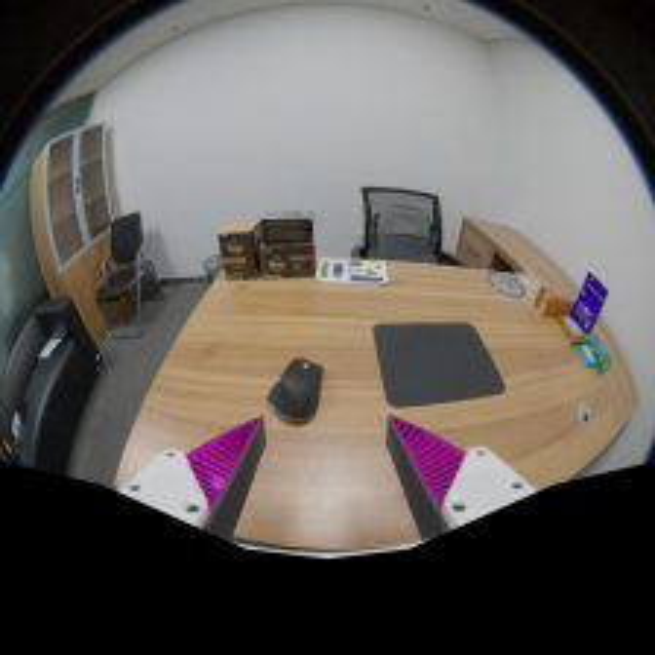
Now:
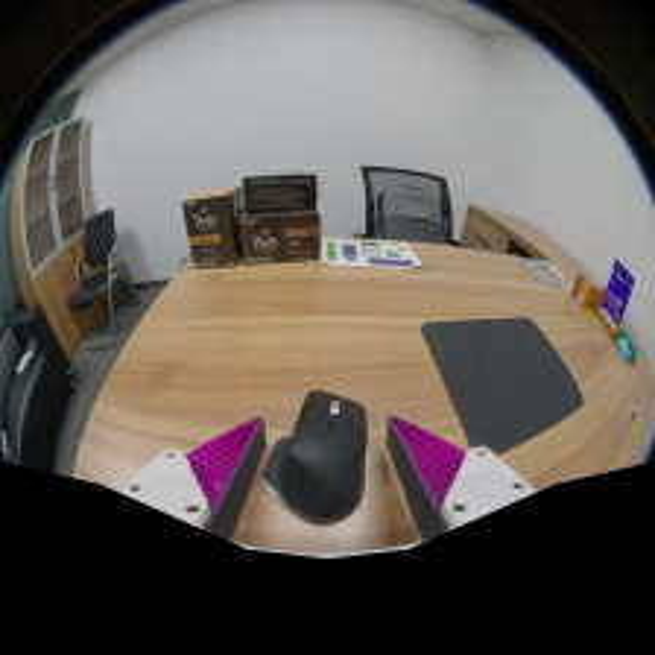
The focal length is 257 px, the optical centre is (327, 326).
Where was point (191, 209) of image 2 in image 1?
[224, 239]
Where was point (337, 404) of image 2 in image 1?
[307, 364]
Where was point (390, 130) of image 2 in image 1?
[394, 146]
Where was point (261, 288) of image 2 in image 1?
[273, 297]
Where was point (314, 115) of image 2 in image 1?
[324, 132]
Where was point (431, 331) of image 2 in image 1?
[379, 330]
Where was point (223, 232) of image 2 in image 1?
[247, 256]
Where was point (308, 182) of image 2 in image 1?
[306, 224]
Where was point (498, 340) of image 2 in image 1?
[431, 338]
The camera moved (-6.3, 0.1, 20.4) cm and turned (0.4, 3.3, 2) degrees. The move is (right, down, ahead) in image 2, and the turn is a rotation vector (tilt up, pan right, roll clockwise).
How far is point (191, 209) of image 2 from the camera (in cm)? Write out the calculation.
Same point in image 1: (224, 239)
Lens distortion: too large to triangulate
Estimated depth ≈ 37.5 cm
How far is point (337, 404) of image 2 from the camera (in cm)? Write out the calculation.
Same point in image 1: (307, 364)
Lens distortion: small
Corrected for the turn = (307, 364) rotated by (-0.4, -3.3, -2) degrees = (293, 367)
Disparity in x = 293 - 337 = -44 px
Pixels from centre = 293 - 327 = -34 px
Depth = (focal length × move right - pixels from centre × move ahead) / disparity = (257 × (-6.3) - (-34) × 20.4) / (-44) = (-1619.1 - (-693.6)) / (-44) = -925.5 / (-44) = 21.0 cm
